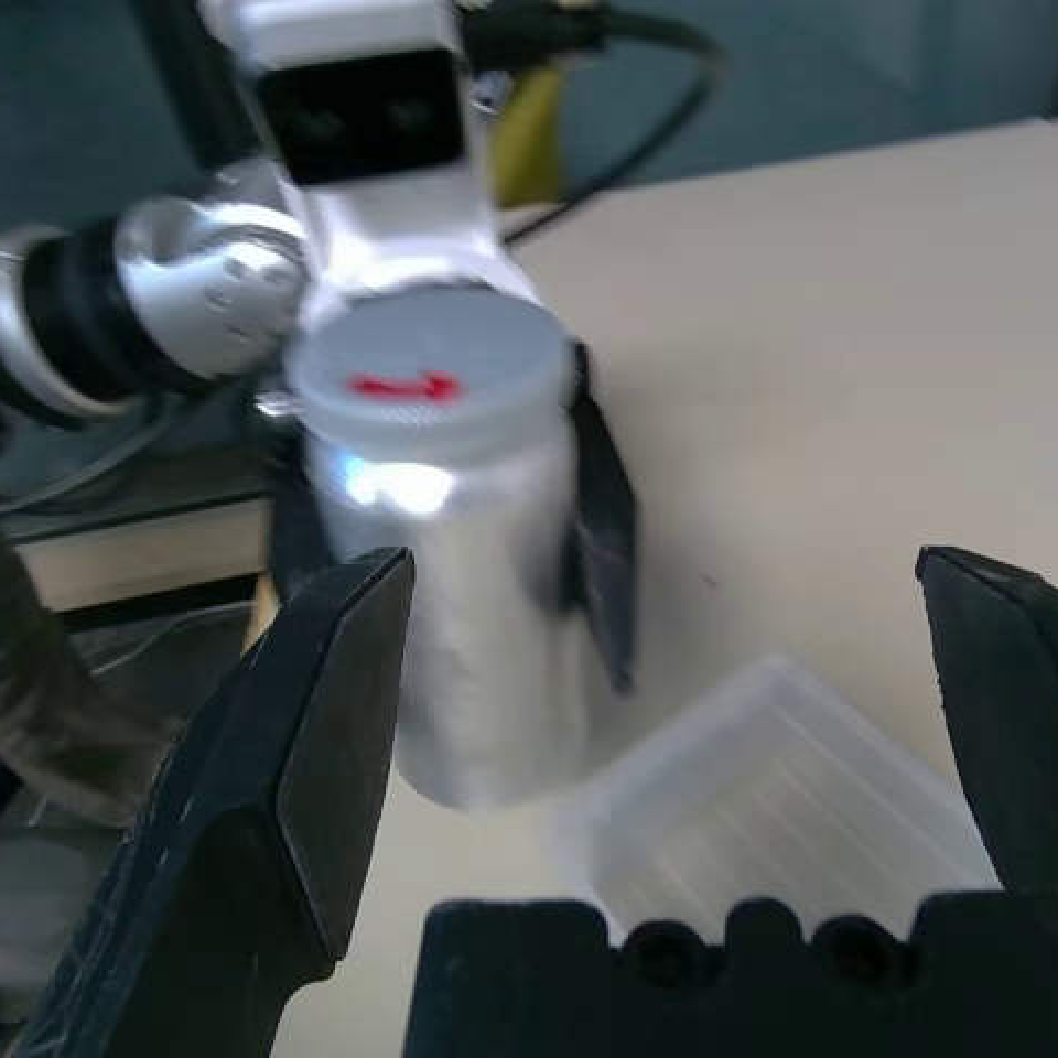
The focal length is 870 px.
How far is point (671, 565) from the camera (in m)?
0.381
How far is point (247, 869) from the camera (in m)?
0.078
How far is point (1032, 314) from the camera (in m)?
0.504
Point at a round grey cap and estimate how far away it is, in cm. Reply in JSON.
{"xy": [437, 395], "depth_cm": 15.8}
